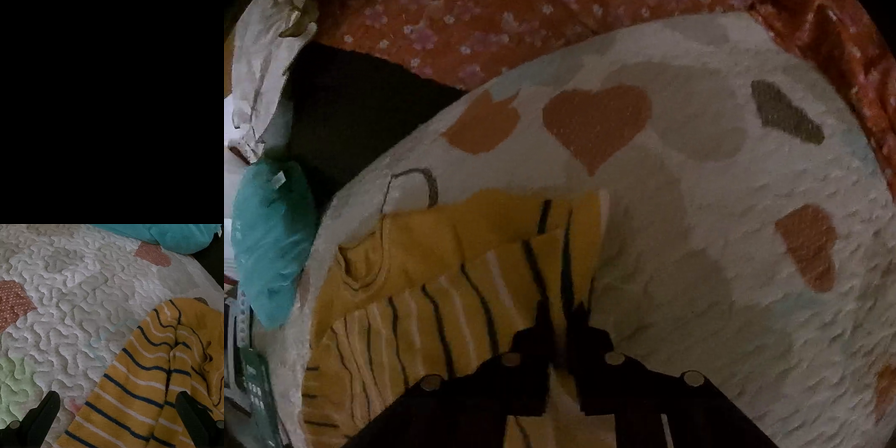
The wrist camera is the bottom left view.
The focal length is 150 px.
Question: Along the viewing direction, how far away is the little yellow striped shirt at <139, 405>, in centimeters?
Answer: Approximately 16 cm.

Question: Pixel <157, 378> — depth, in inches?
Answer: Somewhere near 7 in.

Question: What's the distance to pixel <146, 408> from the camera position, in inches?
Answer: The depth is 6 in.

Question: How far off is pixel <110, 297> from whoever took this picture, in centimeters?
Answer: Its depth is about 23 cm.

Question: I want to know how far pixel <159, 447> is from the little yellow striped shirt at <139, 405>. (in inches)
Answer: About 2 in.

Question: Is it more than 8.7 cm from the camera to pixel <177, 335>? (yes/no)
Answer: Yes

